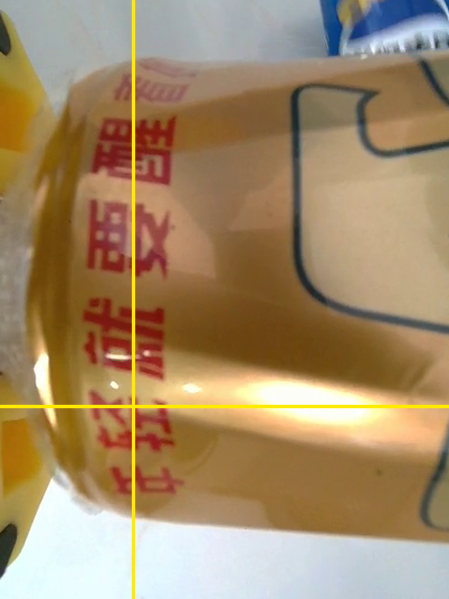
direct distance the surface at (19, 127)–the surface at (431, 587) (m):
0.352
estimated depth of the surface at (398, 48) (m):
0.168
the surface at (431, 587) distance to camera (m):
0.291
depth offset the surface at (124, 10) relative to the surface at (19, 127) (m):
0.115
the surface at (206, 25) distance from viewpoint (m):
0.192
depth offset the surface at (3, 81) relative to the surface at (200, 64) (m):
-0.131
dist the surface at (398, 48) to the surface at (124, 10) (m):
0.114
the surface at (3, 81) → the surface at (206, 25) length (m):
0.163
